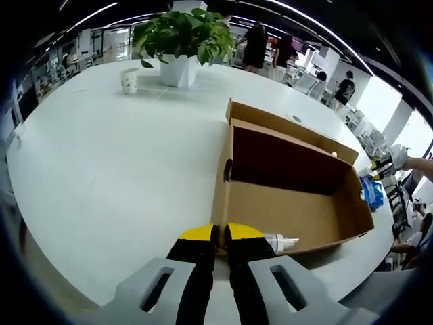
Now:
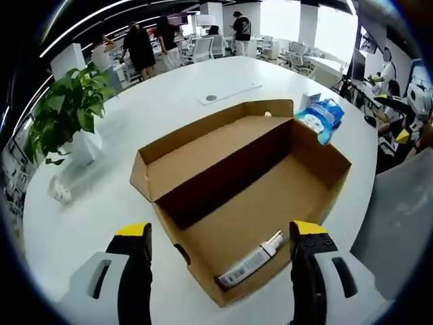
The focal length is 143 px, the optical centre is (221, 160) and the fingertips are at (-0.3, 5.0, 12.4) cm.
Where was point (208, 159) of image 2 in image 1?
[283, 138]
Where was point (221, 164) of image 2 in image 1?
[290, 146]
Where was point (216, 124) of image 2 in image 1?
[294, 134]
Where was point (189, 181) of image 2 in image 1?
[263, 135]
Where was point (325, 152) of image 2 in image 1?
[359, 206]
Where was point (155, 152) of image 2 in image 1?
[242, 114]
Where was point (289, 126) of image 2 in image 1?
[346, 171]
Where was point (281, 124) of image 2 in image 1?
[343, 161]
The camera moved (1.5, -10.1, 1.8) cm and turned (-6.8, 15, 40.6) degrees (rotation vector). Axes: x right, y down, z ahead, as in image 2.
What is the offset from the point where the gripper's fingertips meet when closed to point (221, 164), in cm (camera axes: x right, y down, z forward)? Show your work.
Same point in image 1: (290, 146)
Lens distortion: too large to triangulate
Estimated depth ~ 20.2 cm
Right of the camera = (x - centre x) * depth / focal length = (221 - 221) * 20.2 / 143 = 0.0 cm
Down from the camera = (y - centre y) * depth / focal length = (164 - 160) * 20.2 / 143 = 0.6 cm
From the fingertips = (right, down, depth) - fingertips = (0.0, 0.6, 20.2) - (-0.3, 5.0, 12.4) = (0.3, -4.4, 7.8) cm
Would the fingertips close on that exact spot? no
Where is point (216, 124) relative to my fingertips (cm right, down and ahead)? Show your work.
Same point in image 1: (294, 134)
Lens distortion: too large to triangulate
Estimated depth ~ 34.7 cm
Right of the camera ~ -1.4 cm
Down from the camera ~ -8.9 cm
From the fingertips = (right, down, depth) - fingertips = (-1.4, -8.9, 34.7) - (-0.3, 5.0, 12.4) = (-1.1, -13.9, 22.3) cm
Would the fingertips close on that exact spot? no
